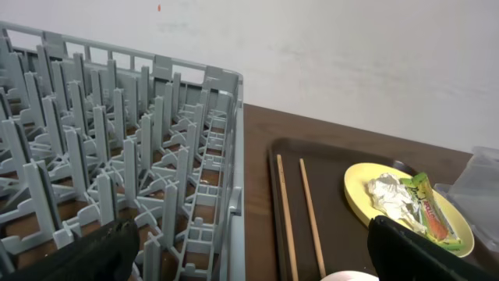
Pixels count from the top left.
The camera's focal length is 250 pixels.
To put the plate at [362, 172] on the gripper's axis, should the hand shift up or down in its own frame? down
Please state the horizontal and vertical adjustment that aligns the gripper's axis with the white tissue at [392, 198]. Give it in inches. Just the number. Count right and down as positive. (+8.2, +6.5)
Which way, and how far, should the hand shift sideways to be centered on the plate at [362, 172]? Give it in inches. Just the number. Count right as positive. +7.7
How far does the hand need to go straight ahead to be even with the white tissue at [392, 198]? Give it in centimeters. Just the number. 22.5
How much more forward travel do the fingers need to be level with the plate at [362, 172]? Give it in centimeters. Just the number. 30.4
